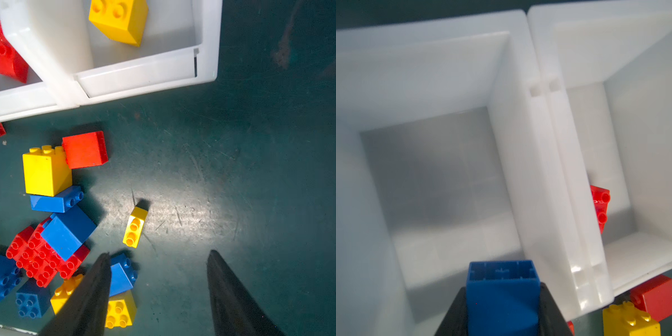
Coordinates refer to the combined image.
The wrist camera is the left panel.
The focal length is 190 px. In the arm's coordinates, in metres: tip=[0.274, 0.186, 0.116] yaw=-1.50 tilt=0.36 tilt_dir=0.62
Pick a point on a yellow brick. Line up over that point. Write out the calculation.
Yellow brick: pixel (118, 20)
Spot straight below the gripper: (171, 191)
Error right in the image ≈ -0.037 m
Error up in the image ≈ 0.137 m
Image right, in the arm's axes = (cos(yaw), sin(yaw)) = (cos(-1.50), sin(-1.50)) = (0.071, -0.997)
Image up, in the arm's axes = (-sin(yaw), cos(yaw)) = (0.997, 0.071)
Move = error right × image right + error up × image up = -0.037 × (0.071, -0.997) + 0.137 × (0.997, 0.071) = (0.134, 0.047) m
Goal = tip + move = (0.274, 0.186) + (0.134, 0.047) = (0.408, 0.233) m
Distance to move = √(0.134² + 0.047²) = 0.142 m
Already lined up (within 0.02 m)? 0.142 ≥ 0.02, so no
